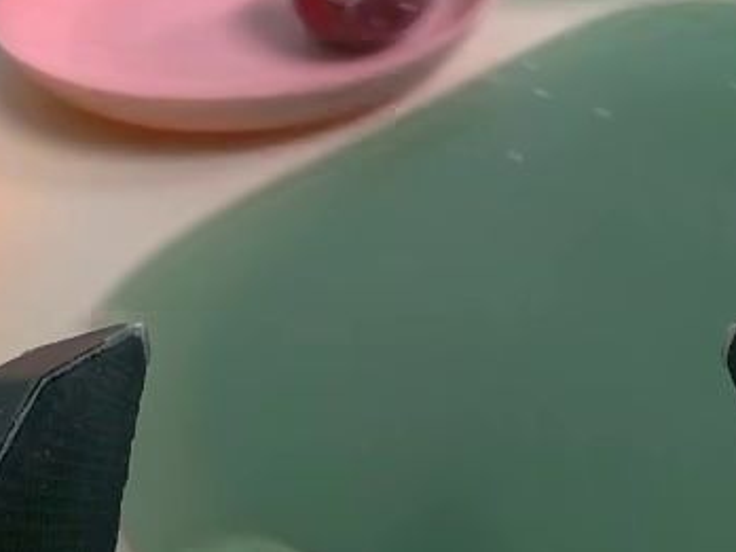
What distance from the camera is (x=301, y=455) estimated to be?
0.173 metres

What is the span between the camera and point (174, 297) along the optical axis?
212mm

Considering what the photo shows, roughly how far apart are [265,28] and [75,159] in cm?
9.9

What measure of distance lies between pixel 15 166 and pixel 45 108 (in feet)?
0.116

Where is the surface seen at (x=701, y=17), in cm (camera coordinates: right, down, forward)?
(13.0, -10.1, 32.4)

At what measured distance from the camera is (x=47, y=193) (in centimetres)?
25.1

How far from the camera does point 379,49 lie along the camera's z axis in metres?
0.304

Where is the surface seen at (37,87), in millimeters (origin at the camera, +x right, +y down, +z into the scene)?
(-119, -68, 299)

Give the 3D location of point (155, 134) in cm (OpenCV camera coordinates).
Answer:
(-7.0, -4.7, 27.5)

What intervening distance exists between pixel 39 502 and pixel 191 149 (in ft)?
0.689

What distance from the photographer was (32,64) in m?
0.264

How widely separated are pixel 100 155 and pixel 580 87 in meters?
0.161

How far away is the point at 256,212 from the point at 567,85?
0.396ft

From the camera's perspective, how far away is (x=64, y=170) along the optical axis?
26.0cm

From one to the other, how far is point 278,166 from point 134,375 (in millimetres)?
172

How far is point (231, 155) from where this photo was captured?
0.870ft

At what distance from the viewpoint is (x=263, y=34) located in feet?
1.052

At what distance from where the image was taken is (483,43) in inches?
12.43
